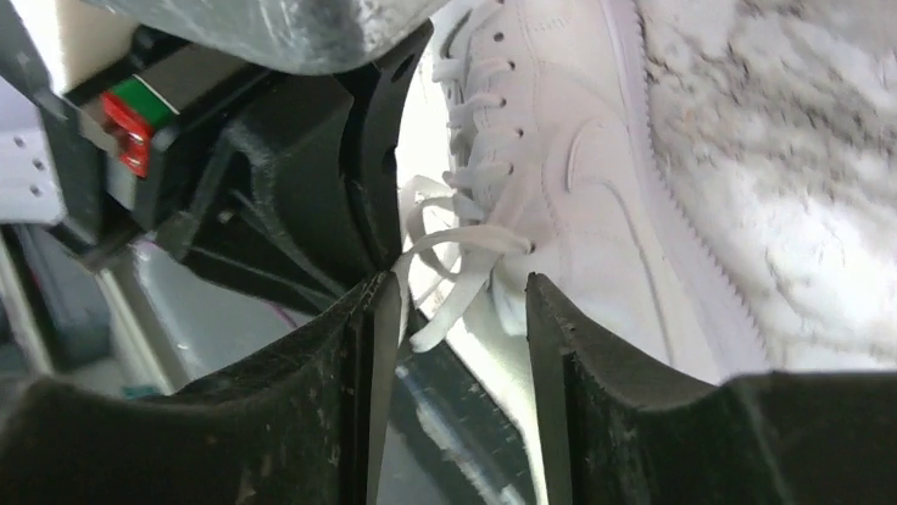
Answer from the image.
Operator: Which sideways error, right or left from the camera's view, does the gripper have when the sole at (725, 321) is the reference?
Robot: left
Operator: If rows were numbered upward starting from the bottom edge, which of the sole at (725, 321) or the shoe at (553, 190) would be in a higher-numbered row?
Robot: the shoe
Operator: After a 180-degree roll of the camera about its lens axis, is the shoe at (553, 190) pictured to the left or right of the sole at (725, 321)?
Robot: right
